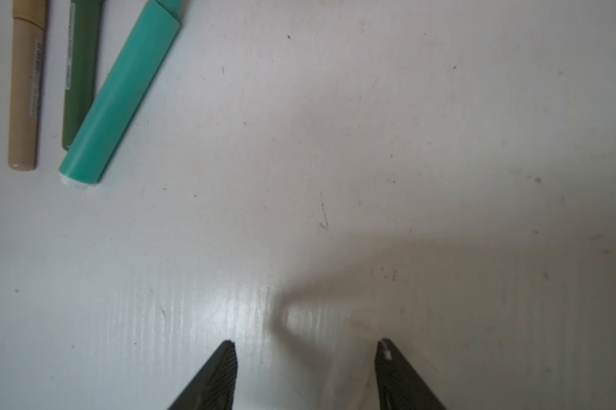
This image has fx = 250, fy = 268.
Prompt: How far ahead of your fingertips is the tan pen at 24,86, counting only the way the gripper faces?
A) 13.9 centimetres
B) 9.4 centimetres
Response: B) 9.4 centimetres

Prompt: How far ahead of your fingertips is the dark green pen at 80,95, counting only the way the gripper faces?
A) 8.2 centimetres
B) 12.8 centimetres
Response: A) 8.2 centimetres

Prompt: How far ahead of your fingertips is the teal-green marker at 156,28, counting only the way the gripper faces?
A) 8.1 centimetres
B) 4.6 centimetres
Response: A) 8.1 centimetres

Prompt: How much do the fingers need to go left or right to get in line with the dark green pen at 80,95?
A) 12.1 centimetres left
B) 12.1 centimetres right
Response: A) 12.1 centimetres left

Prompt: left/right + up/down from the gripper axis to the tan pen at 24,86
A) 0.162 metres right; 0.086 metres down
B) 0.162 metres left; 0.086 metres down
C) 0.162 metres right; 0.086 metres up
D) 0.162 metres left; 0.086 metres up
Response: D) 0.162 metres left; 0.086 metres up

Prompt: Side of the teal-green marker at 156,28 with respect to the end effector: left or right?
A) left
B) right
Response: A) left

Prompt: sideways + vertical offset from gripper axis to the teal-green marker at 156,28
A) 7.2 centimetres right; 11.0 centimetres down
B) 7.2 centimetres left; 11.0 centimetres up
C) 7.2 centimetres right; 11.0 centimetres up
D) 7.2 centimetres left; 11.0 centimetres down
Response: B) 7.2 centimetres left; 11.0 centimetres up

